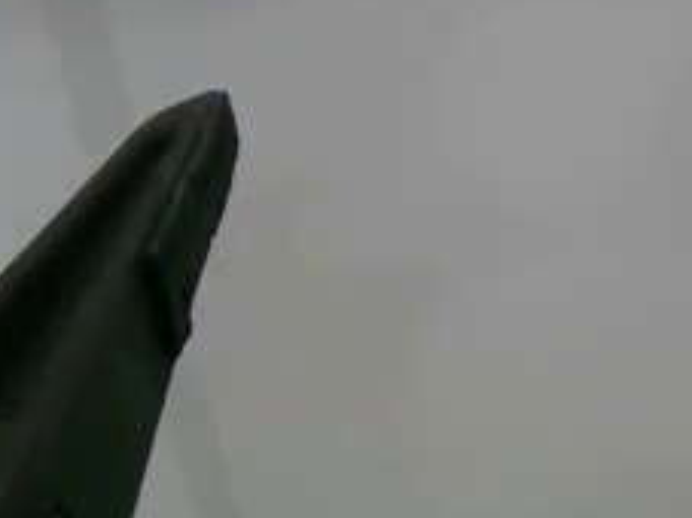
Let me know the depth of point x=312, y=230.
Roughly 479mm.
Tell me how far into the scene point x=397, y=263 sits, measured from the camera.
Roughly 505mm.
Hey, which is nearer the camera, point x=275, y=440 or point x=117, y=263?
Point x=117, y=263.
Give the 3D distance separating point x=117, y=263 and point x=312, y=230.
Roughly 378mm.
